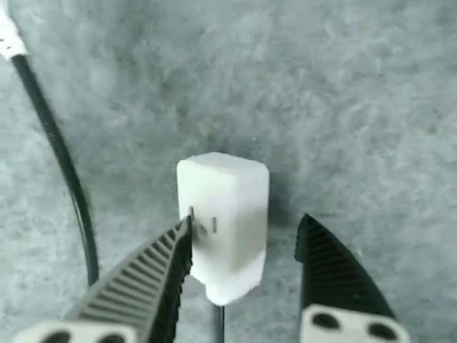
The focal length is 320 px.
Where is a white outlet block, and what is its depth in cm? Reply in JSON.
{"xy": [222, 221], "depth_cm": 10.6}
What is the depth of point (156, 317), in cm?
7.9
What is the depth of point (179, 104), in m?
0.125
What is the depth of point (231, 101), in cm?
12.1
